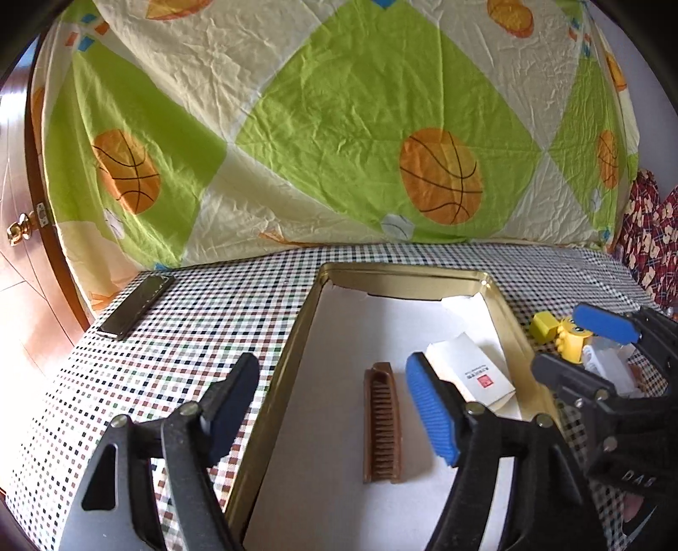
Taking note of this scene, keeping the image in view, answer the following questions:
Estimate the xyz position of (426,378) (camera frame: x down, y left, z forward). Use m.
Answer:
(0.034, -0.036, 0.090)

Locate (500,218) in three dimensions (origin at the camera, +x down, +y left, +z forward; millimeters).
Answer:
(-131, -311, 391)

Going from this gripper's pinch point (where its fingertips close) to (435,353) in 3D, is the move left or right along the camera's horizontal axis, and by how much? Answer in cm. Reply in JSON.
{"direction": "right", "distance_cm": 8.6}

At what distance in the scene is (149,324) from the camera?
289 millimetres

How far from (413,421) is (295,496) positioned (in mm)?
101

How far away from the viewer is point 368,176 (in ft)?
1.145

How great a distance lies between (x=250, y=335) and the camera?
0.900 ft

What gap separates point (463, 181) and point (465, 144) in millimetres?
61

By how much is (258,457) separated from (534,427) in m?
0.146

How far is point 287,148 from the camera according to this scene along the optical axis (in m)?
0.322

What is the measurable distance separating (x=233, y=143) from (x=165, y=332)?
27.9cm

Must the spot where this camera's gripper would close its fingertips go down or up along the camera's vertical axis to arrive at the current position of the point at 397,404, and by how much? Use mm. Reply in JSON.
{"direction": "down", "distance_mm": 48}

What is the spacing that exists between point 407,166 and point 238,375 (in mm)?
361

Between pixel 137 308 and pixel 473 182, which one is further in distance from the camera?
pixel 473 182

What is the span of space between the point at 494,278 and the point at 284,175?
1.170 ft

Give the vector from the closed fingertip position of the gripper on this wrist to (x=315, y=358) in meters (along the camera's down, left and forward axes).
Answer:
(0.027, 0.014, 0.095)

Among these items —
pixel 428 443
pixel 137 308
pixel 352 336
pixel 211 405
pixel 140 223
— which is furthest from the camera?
pixel 140 223

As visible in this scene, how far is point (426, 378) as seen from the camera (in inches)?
3.56

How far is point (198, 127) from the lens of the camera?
29.4 centimetres

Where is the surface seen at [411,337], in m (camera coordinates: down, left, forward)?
(0.048, -0.080, 0.249)

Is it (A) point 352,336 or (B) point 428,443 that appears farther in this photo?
(A) point 352,336

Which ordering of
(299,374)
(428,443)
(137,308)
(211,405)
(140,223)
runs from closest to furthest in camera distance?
(211,405) < (428,443) < (299,374) < (137,308) < (140,223)

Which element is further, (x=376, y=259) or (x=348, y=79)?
(x=376, y=259)

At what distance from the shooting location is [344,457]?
0.150 metres

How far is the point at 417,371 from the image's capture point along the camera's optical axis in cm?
9.9

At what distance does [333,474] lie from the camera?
139 mm

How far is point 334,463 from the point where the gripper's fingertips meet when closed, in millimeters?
84
